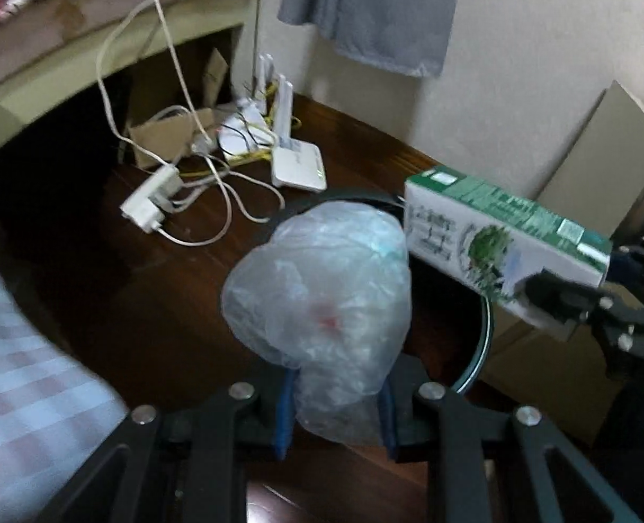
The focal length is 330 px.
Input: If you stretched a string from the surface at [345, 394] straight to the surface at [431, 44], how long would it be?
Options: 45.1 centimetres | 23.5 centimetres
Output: 45.1 centimetres
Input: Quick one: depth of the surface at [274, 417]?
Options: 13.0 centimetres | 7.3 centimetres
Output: 7.3 centimetres
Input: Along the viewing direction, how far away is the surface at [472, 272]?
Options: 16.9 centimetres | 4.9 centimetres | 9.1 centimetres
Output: 16.9 centimetres
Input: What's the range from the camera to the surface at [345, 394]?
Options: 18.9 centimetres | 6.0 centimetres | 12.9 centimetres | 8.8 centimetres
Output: 8.8 centimetres
